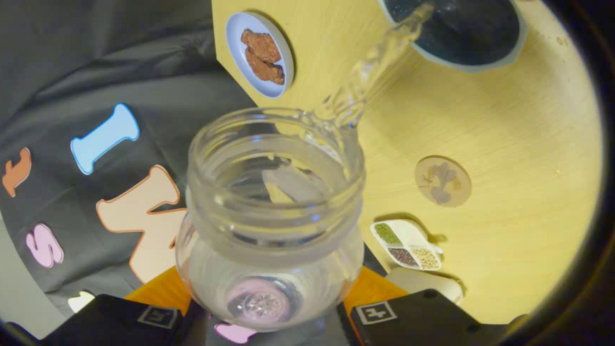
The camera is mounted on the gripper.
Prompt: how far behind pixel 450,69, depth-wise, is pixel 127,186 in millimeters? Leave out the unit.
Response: 382

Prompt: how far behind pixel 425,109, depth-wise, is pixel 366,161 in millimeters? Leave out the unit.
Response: 144

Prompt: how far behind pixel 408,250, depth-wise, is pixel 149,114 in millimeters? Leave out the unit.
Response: 226

